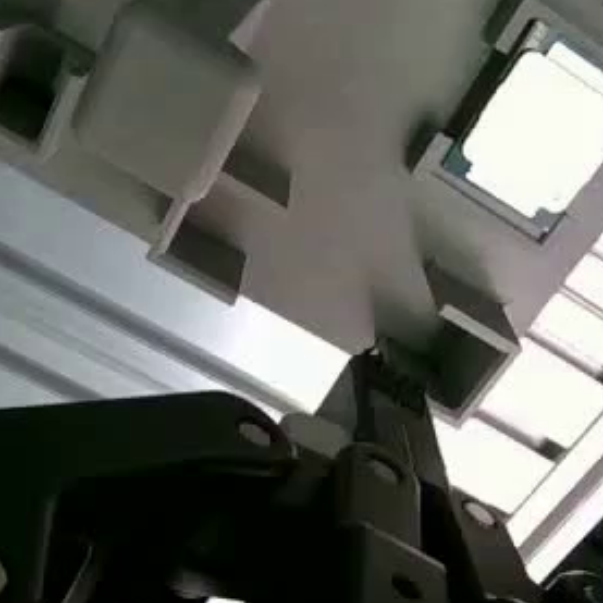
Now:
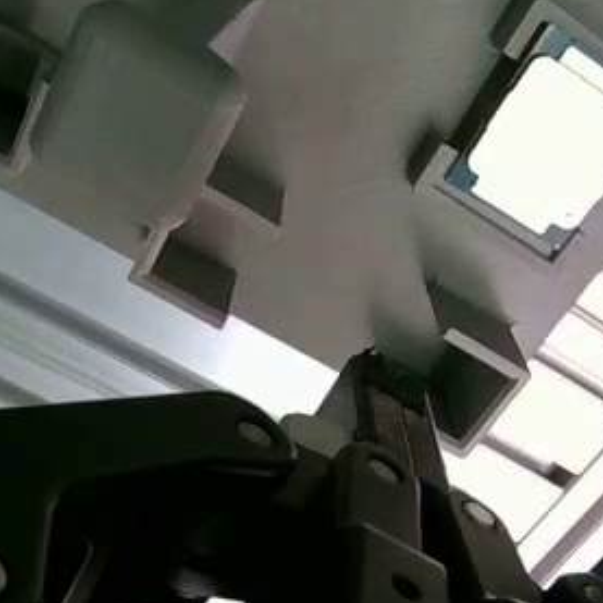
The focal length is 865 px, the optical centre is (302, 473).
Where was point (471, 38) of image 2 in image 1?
[465, 33]
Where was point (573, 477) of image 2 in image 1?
[563, 451]
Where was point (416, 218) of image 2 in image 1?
[414, 203]
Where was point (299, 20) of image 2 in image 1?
[305, 18]
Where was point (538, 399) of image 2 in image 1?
[529, 373]
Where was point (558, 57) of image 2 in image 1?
[545, 52]
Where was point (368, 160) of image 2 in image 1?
[369, 148]
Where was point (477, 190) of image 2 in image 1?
[471, 176]
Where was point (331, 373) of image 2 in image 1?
[334, 354]
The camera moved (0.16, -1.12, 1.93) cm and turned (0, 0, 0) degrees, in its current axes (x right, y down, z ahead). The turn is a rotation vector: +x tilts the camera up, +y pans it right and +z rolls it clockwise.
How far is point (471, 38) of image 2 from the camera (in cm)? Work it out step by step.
Same point in image 1: (465, 33)
Lens distortion: small
Corrected for the turn = (465, 33) rotated by (0, 0, 0) degrees = (465, 33)
Shift in x = 465 − 471 = -6 px, too small to triangulate
Depth ≈ 25.6 cm
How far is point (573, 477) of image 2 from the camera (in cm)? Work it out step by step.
Same point in image 1: (563, 451)
Lens distortion: small
Corrected for the turn = (563, 451) rotated by (0, 0, 0) degrees = (563, 451)
Shift in y = 451 − 477 = -26 px
Pixels from centre = 451 − 473 = -22 px
Depth = (focal length × move down − pixels from centre × move ahead) ÷ shift = (865 × (-1.12) − (-22) × 1.93) ÷ (-26) = (-968.8 − (-42.46)) ÷ (-26) = -926.34 ÷ (-26) = 35.6 cm
